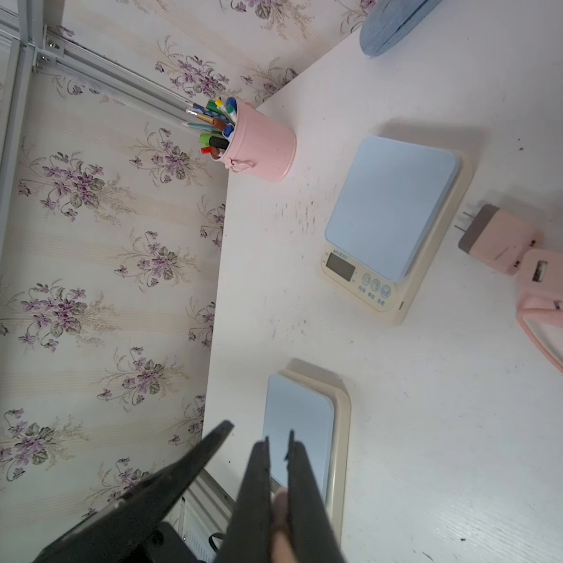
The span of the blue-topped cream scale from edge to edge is 12.6cm.
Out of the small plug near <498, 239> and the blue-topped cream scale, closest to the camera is the small plug.
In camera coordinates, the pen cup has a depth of 49.9cm.
